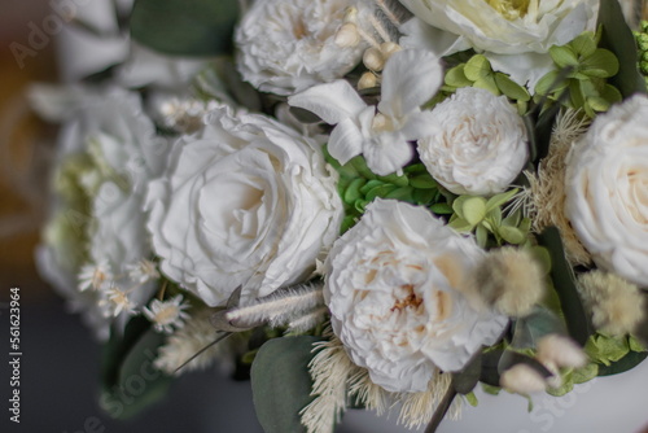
**Question:** Tell me the distance from the camera to the green leaf at (565,287). Report lengths in mm.
**Answer:** Approximately 280mm.

**Question:** If I'm looking through this camera, how far away is the ruffled white flower at (101,193) (mm)?
**Answer:** Approximately 352mm.

**Question:** How far away from the viewer does the white petal at (329,101) sit (mm)?
**Answer:** Approximately 290mm.

**Question:** What's the camera's distance to pixel (296,186) (mm)?
**Answer:** Approximately 294mm.

**Question:** How far does pixel (354,195) lie from the point of view of this shot (mm)?
**Answer:** Approximately 306mm.

